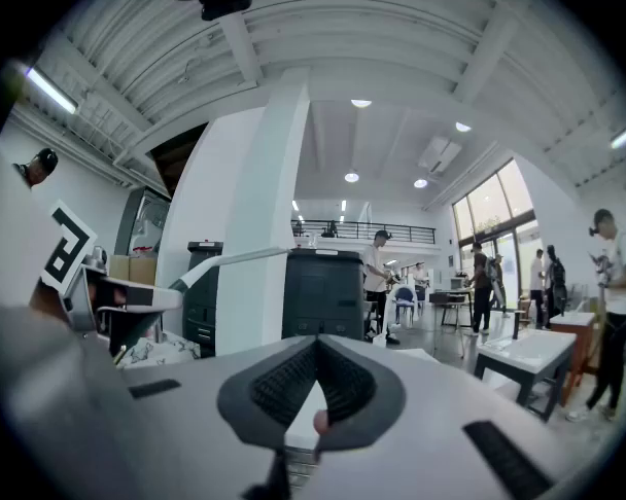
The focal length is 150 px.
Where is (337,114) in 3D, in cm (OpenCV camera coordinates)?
(63.5, -378.0, 355.2)

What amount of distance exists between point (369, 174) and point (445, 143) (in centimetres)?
288.5

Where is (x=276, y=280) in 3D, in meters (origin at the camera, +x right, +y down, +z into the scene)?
(-0.157, 0.129, 0.650)

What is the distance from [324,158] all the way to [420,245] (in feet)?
16.475

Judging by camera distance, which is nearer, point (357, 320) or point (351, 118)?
point (357, 320)

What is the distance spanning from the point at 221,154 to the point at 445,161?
6.064 meters

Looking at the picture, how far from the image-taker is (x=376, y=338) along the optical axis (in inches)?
22.02

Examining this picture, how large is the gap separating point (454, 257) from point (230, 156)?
23.101 feet

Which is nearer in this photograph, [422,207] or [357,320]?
[357,320]

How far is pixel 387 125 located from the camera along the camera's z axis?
11.247 feet

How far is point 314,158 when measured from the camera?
5300 mm

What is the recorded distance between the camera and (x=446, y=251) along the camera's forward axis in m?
4.957

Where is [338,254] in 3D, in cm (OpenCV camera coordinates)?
(14.7, 2.7, 89.5)

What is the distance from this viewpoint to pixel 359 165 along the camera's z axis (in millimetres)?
5201

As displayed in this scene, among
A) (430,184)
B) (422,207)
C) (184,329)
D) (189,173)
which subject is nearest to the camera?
(184,329)

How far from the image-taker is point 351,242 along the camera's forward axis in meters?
6.095

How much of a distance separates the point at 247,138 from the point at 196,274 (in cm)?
167.0

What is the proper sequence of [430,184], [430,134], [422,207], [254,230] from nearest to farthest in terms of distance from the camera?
1. [254,230]
2. [430,134]
3. [430,184]
4. [422,207]

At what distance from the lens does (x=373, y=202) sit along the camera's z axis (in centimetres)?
606.9

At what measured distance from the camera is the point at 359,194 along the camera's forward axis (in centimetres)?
596.1

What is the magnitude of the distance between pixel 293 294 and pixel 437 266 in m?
6.707

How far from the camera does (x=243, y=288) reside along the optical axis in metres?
0.542

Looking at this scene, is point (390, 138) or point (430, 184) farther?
point (430, 184)
